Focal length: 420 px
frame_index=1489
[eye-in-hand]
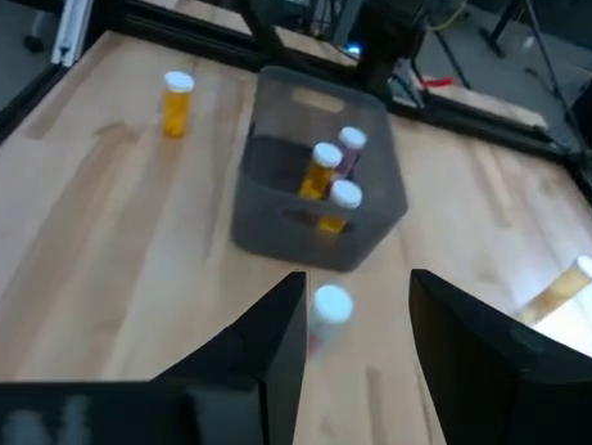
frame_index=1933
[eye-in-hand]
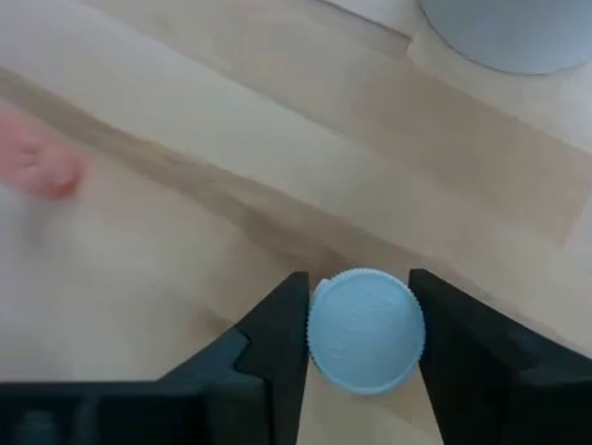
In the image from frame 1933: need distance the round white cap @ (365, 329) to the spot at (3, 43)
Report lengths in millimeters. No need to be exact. 223
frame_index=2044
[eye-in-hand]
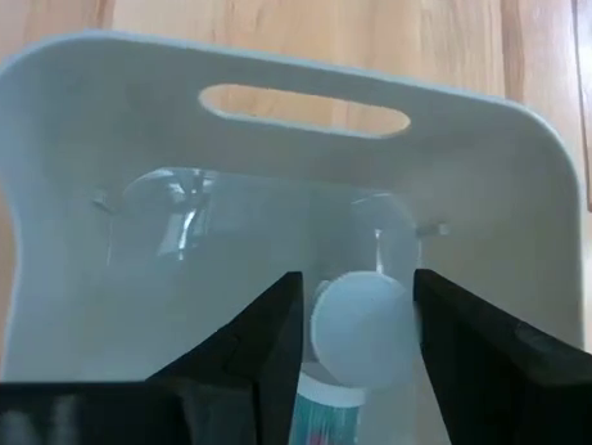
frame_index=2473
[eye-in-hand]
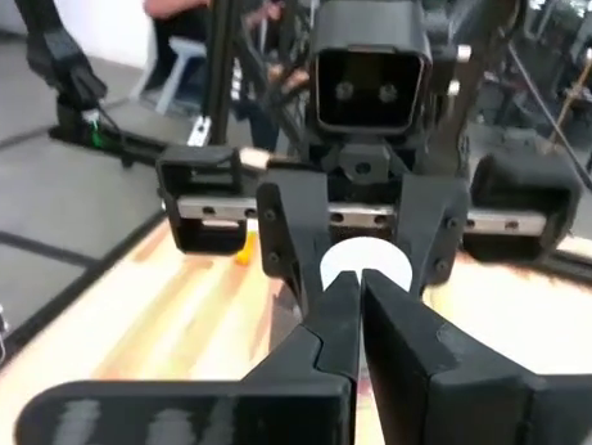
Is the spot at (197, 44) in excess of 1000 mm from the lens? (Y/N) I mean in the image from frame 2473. Y
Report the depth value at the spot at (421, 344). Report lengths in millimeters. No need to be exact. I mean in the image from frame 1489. 96
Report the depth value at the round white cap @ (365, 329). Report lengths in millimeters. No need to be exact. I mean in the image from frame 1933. 88
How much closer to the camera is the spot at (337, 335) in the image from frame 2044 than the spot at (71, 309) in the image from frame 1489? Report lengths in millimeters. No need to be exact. 190
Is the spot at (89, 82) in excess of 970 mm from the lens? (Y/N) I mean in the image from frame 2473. N
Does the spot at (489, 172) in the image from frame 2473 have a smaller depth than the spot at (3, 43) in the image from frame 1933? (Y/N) Y
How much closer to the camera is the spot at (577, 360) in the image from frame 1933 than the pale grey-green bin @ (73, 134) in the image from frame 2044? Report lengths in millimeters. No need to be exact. 48
